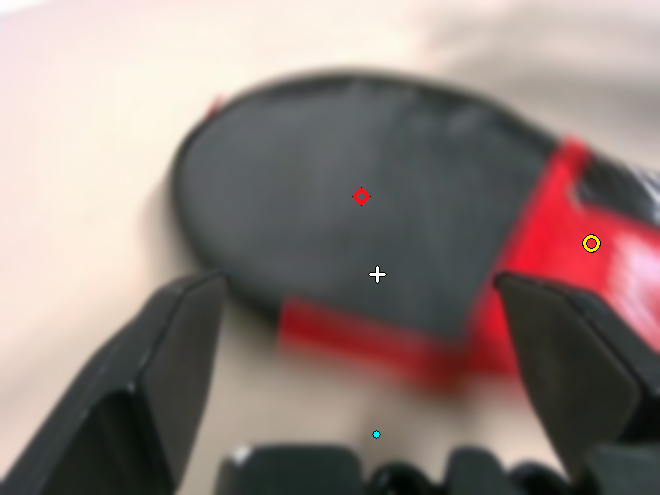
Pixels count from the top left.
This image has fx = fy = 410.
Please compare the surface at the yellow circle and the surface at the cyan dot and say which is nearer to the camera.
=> The surface at the cyan dot
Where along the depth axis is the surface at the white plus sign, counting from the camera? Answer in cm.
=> About 15 centimeters
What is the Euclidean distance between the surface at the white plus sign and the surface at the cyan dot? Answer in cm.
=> About 6 centimeters
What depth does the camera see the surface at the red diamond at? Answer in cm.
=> About 19 centimeters
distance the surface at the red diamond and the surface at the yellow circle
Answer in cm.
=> About 9 centimeters
